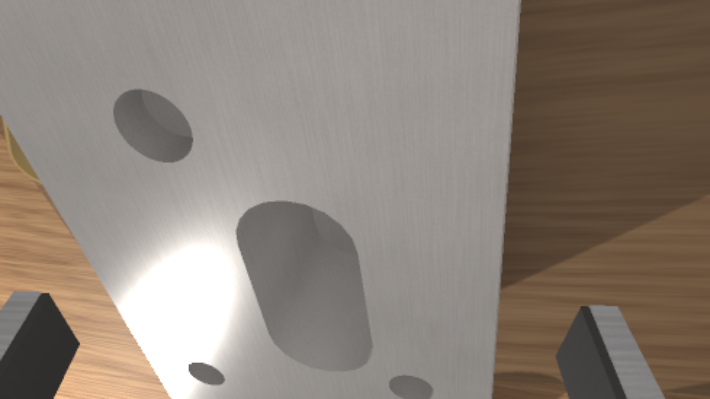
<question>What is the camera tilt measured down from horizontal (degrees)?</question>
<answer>49</answer>
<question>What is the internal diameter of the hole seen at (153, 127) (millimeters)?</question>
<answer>22</answer>
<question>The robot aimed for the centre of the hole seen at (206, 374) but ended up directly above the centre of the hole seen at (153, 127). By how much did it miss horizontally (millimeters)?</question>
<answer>115</answer>
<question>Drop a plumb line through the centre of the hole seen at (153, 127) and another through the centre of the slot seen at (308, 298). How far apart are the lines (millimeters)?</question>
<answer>68</answer>
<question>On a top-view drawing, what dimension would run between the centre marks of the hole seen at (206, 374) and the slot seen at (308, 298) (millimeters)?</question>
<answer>74</answer>
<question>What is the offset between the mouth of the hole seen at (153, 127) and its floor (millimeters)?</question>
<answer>13</answer>
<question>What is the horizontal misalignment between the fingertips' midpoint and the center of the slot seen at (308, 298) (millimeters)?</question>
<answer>35</answer>
